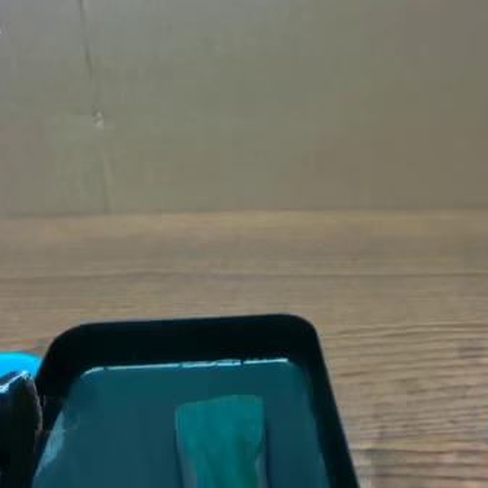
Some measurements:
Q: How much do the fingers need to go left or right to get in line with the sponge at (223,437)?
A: Relative to the jaws, the side-to-side position of the sponge at (223,437) is 2.3 cm left.
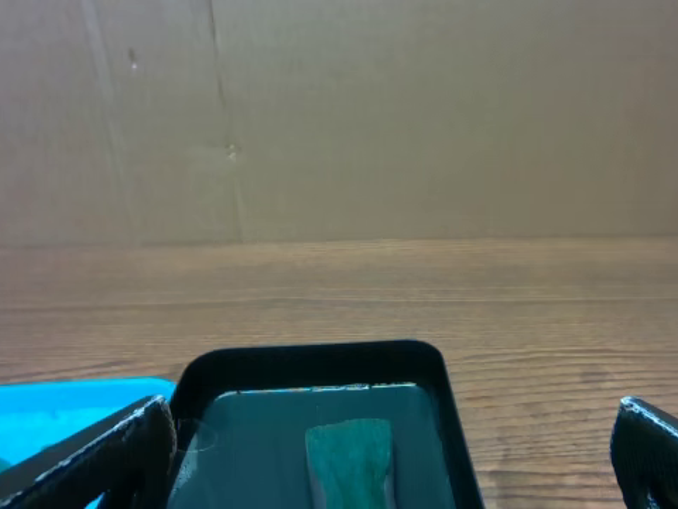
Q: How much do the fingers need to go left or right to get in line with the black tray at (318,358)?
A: Relative to the jaws, the side-to-side position of the black tray at (318,358) is 5.7 cm left.
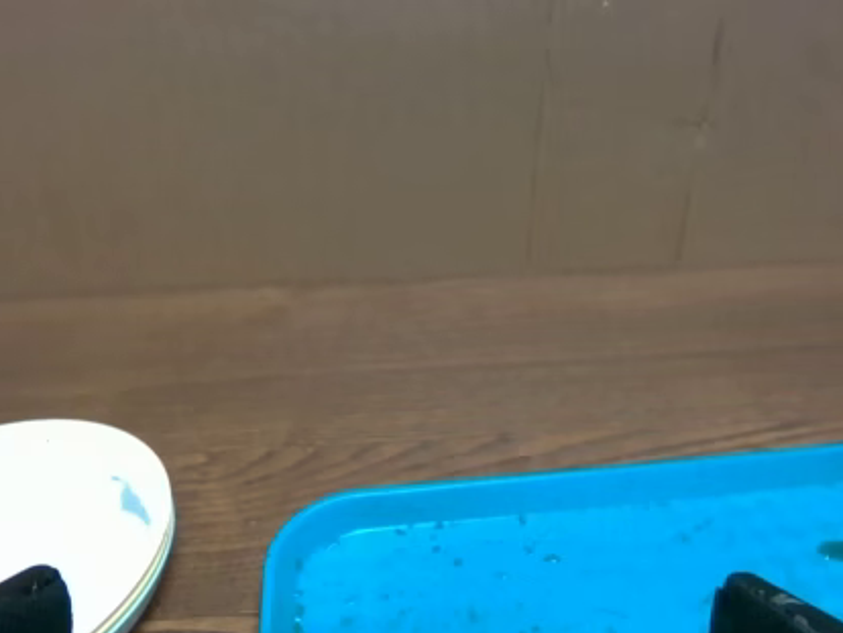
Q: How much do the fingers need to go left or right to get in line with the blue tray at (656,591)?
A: Relative to the jaws, the side-to-side position of the blue tray at (656,591) is 11.9 cm right.
